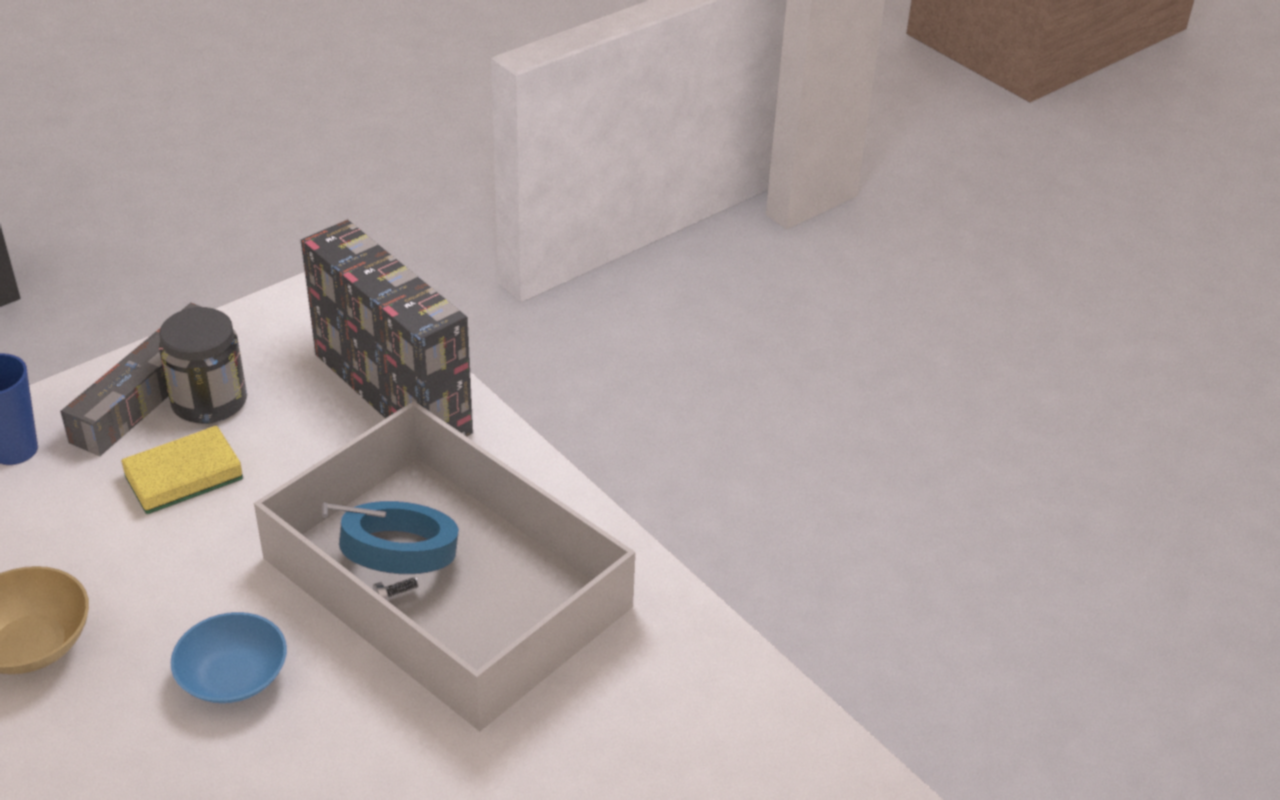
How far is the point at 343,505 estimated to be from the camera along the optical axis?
164.1 centimetres

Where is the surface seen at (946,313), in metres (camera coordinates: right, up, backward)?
(0.536, 0.151, -2.889)

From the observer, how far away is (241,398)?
5.699 feet

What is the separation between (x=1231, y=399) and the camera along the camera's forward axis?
2738 mm

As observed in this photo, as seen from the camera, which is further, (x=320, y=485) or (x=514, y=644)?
(x=320, y=485)

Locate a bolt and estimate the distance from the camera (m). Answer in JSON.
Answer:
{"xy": [395, 587], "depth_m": 1.543}

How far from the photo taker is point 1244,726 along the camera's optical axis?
7.313 feet

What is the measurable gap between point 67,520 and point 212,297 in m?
1.28

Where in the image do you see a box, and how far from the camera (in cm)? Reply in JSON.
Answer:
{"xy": [386, 328], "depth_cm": 164.6}

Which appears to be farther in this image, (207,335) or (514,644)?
(207,335)

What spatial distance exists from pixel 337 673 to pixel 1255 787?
1290mm

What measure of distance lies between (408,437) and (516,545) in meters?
0.17

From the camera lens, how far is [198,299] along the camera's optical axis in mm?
2853

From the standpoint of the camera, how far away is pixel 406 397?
5.511 feet

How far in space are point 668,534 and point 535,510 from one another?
895mm

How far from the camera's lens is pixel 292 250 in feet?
9.74

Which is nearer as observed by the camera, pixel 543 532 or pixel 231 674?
pixel 231 674

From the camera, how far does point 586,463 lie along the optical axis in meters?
2.58

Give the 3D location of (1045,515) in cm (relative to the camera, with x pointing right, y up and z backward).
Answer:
(61.8, -17.6, -252.0)
